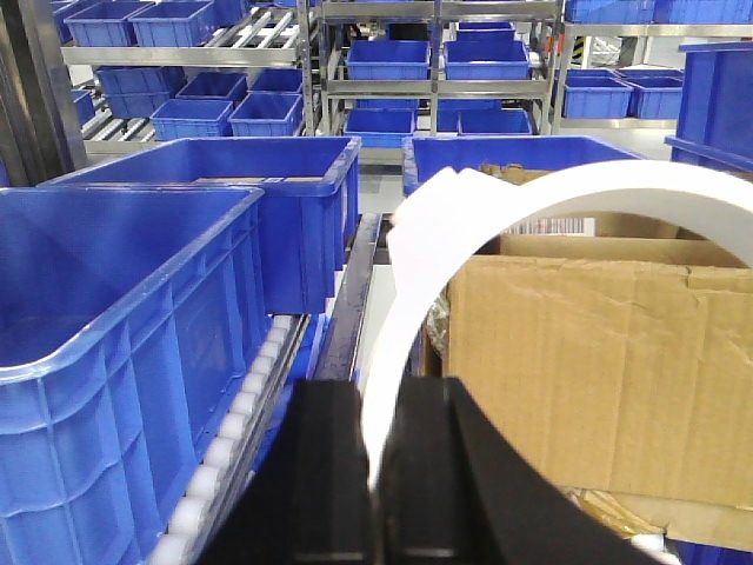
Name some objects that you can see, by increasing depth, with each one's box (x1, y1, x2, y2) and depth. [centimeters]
blue plastic bin: [0, 187, 268, 565]; 34.3 cm
cardboard box: [444, 235, 753, 551]; 35.3 cm
blue plastic bin: [45, 137, 361, 313]; 65.6 cm
blue plastic bin: [404, 135, 640, 195]; 103.3 cm
blue plastic bin: [564, 78, 633, 119]; 279.4 cm
blue plastic bin: [445, 40, 531, 80]; 293.8 cm

